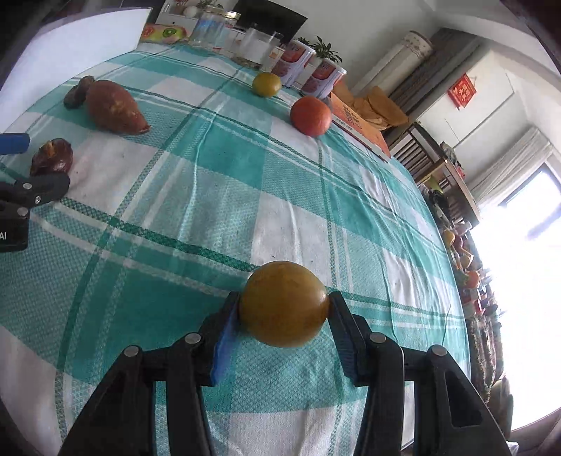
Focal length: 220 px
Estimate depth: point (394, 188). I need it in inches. Approximately 16.4 inches.
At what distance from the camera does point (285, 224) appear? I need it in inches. Around 7.3 inches.
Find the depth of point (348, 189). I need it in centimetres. Close to 28.6 centimetres.
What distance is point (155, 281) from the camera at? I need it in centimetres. The camera is 10.5 centimetres from point (155, 281).
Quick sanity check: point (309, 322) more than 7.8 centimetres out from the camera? Yes.
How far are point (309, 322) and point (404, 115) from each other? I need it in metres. It comes to 2.405 metres.
